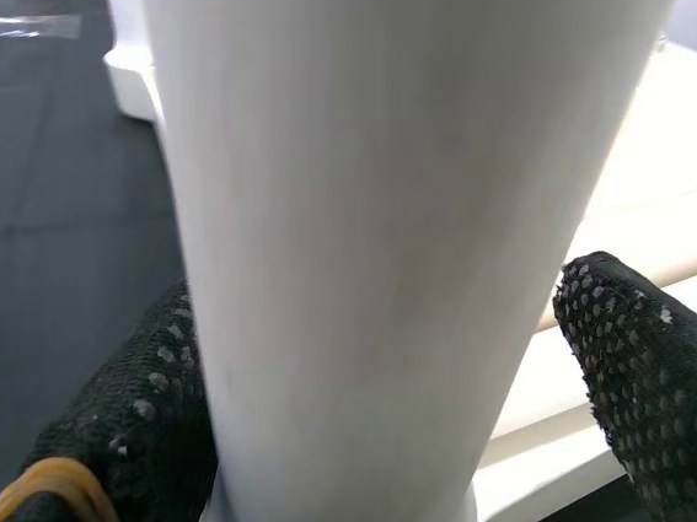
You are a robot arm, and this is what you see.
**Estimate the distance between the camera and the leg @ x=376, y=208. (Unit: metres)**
I'd say 0.046 m.

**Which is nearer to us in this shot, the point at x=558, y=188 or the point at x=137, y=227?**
The point at x=558, y=188, by the look of it.

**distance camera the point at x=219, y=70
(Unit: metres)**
0.043 m or so.

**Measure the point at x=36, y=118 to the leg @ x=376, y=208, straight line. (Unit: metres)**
Best guess: 0.372 m.

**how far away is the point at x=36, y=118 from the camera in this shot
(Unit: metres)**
Looks like 0.337 m.

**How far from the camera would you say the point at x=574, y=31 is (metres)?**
The depth is 0.040 m.

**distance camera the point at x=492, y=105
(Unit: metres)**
The point at x=492, y=105 sits about 0.042 m away.

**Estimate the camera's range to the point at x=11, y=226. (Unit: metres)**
The depth is 0.245 m.

